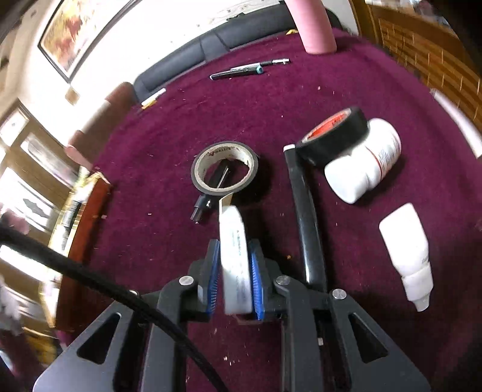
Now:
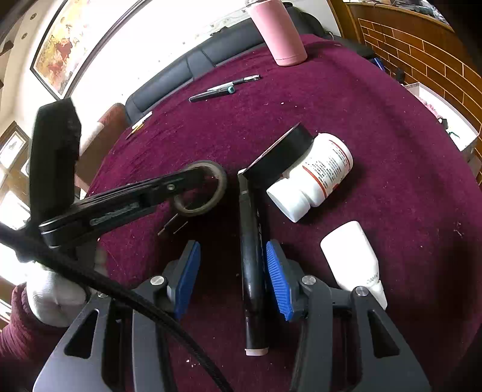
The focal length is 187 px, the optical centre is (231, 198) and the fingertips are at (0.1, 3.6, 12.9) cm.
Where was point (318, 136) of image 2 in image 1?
[373, 120]
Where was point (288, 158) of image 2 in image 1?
[348, 137]
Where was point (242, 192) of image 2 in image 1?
[291, 169]
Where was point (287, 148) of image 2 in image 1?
[350, 126]
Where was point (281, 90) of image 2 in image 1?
[315, 76]
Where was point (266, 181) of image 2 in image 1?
[323, 158]
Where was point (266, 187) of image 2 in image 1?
[323, 164]
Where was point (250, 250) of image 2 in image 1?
[307, 230]
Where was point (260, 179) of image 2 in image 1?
[318, 156]
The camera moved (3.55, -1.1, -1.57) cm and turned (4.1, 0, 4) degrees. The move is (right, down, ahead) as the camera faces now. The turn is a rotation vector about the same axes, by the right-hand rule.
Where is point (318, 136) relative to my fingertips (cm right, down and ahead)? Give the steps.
Same point in image 1: (373, 120)
Lens distortion: too large to triangulate
Depth by eye ≈ 11.1 cm
Right of the camera ≈ 5.9 cm
Down from the camera ≈ -4.1 cm
From the fingertips = (right, down, depth) - fingertips = (5.9, -4.1, 11.1) - (0.1, 3.6, 12.9) = (5.8, -7.7, -1.8) cm
Between the fingers? no
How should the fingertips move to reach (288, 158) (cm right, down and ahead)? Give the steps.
Same point in image 1: (348, 137)
Lens distortion: too large to triangulate
Depth by eye ≈ 11.1 cm
Right of the camera ≈ 3.6 cm
Down from the camera ≈ -2.5 cm
From the fingertips = (right, down, depth) - fingertips = (3.6, -2.5, 11.1) - (0.1, 3.6, 12.9) = (3.5, -6.1, -1.8) cm
Between the fingers? no
